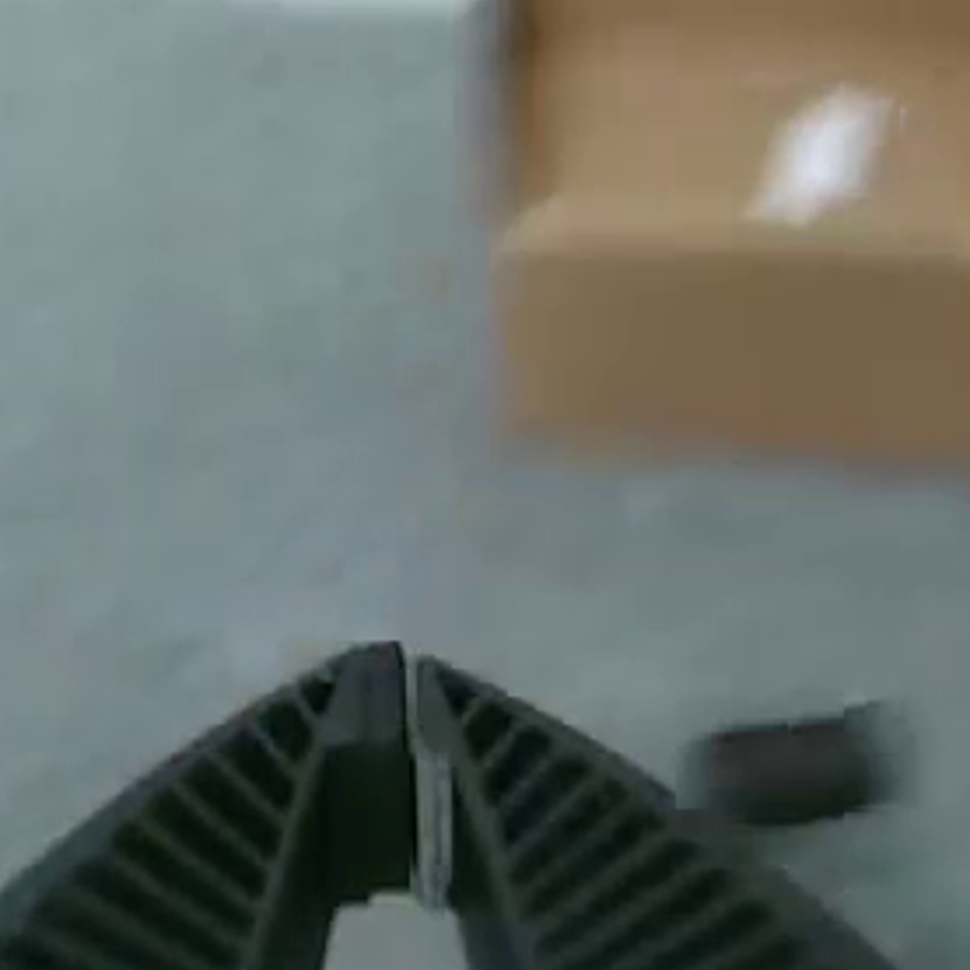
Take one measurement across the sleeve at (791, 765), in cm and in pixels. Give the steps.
Physical size ≈ 1.8 cm
Endpoints: (783, 719), (802, 823)
Apparent size = √((802 − 783)² + (823 − 719)²) = 106 px
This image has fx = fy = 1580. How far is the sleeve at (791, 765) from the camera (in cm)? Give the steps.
Depth = focal length × physical size / apparent size = 1580 × 1.8 / 106 = 26.8 cm
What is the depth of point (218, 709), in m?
0.298
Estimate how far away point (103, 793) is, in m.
0.285
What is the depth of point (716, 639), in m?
0.315
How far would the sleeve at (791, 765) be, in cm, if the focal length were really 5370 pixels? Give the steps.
Depth = focal length × physical size / apparent size = 5370 × 1.8 / 106 = 91.2 cm
